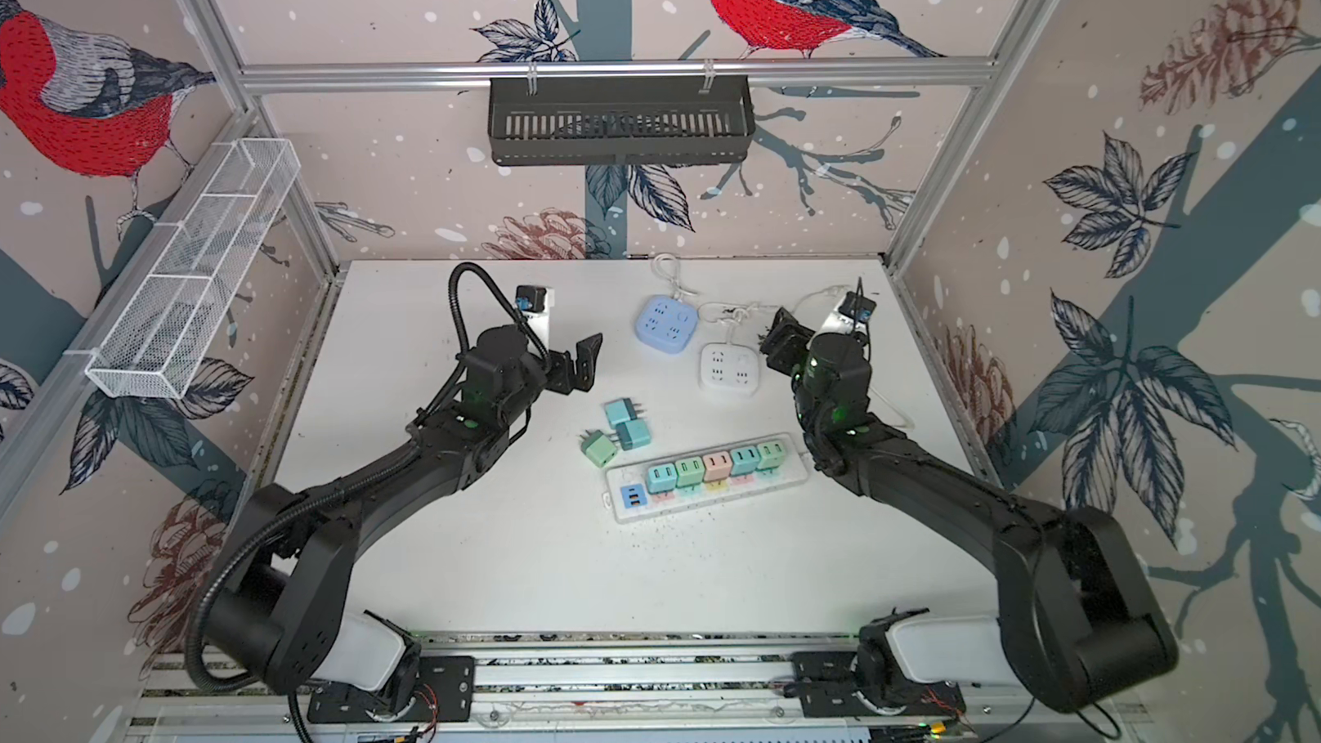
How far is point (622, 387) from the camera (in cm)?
103.6
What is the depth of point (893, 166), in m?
1.096
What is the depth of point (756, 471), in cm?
89.7
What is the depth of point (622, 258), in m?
1.272
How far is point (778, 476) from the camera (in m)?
0.904
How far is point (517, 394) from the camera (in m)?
0.679
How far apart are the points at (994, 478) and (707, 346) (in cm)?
51.1
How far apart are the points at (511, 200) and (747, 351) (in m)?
0.534
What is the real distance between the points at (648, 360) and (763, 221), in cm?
39.6
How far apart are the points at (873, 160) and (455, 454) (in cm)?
92.6
